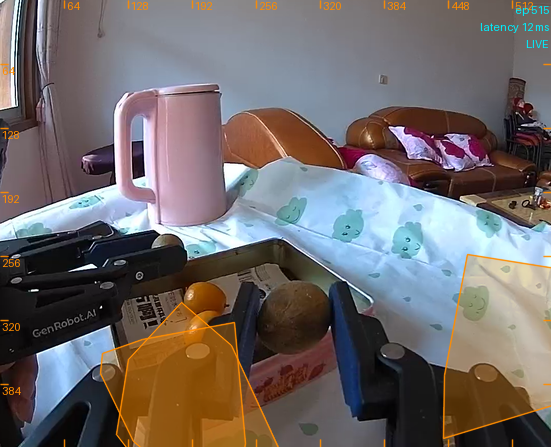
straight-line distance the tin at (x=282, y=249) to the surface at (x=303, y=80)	245 cm
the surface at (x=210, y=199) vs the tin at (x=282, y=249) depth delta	14 cm
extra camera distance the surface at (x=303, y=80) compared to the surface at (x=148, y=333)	220 cm
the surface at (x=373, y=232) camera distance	44 cm
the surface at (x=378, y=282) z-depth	34 cm
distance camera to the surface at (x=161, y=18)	190 cm
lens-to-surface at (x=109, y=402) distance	6 cm
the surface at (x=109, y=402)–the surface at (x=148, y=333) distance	23 cm
